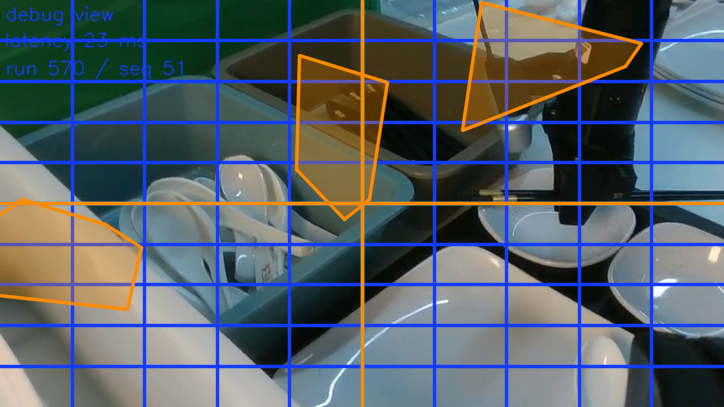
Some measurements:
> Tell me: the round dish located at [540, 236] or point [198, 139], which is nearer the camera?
round dish located at [540, 236]
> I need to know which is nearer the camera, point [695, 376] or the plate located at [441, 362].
point [695, 376]
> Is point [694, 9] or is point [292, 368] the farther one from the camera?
point [694, 9]
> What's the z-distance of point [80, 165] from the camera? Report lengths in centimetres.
69.4
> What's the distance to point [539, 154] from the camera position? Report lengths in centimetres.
79.0
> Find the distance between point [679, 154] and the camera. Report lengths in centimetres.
79.2
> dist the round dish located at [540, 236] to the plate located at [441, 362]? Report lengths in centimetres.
17.4
